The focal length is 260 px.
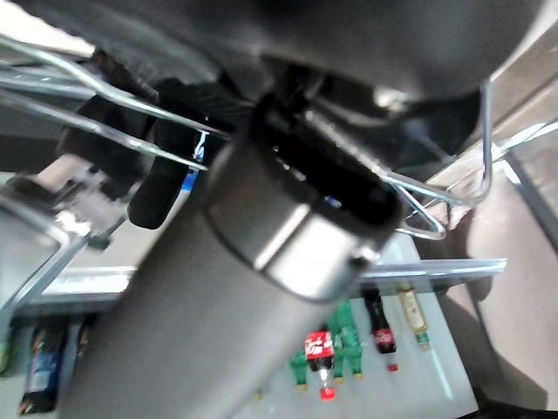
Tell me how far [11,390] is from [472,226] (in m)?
1.436

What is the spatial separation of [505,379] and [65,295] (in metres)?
1.312

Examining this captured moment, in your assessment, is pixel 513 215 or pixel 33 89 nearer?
pixel 33 89

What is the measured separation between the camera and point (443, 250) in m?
1.123

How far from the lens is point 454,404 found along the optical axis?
0.772m

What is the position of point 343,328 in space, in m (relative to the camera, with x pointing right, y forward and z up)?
(0.170, 0.730, -0.298)

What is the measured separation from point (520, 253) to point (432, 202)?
35.5 centimetres

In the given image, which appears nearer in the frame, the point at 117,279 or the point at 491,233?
the point at 117,279

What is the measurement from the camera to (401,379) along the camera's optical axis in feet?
2.511

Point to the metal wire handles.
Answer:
(116,93)

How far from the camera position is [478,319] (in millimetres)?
1011

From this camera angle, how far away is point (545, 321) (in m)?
0.823

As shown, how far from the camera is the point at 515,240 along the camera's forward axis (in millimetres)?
907

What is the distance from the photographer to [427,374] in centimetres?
79.7

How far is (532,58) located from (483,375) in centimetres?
105.8

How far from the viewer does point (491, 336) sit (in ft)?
3.161

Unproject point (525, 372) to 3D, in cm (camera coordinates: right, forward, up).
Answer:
(81.6, 85.8, -50.5)
